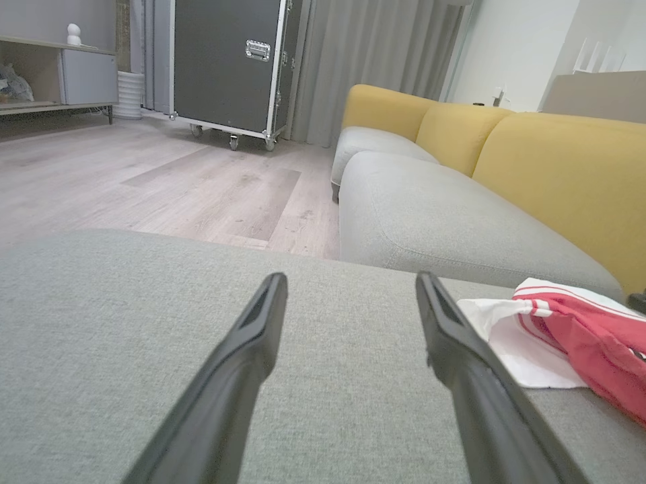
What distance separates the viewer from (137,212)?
1.272 metres

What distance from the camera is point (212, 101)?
7.760 feet

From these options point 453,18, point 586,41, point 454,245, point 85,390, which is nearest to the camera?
point 85,390

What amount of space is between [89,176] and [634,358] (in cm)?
184.1

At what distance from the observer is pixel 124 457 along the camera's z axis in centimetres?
16.0

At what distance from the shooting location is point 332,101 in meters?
3.326

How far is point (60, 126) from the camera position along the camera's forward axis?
222.4 centimetres

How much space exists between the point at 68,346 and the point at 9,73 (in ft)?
8.018

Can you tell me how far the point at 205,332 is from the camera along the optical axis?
24.7cm

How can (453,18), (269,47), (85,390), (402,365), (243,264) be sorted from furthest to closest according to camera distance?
(453,18)
(269,47)
(243,264)
(402,365)
(85,390)

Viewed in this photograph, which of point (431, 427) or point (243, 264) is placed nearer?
point (431, 427)

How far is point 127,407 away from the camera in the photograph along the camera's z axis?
0.185 meters

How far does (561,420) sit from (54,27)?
3.185m

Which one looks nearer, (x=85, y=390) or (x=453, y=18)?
(x=85, y=390)

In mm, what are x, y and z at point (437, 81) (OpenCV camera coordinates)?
(1134, -1595, 3233)

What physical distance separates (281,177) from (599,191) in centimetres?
163.7

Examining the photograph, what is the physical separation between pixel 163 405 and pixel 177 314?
0.085 m

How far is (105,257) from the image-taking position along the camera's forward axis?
13.00 inches

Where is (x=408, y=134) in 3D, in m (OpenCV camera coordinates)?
(0.679, -0.858, 2.605)

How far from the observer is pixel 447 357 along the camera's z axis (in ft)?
0.259

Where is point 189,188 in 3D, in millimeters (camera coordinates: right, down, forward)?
(-620, -248, 1599)

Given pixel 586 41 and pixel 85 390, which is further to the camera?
pixel 586 41

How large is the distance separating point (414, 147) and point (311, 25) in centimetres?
189.4
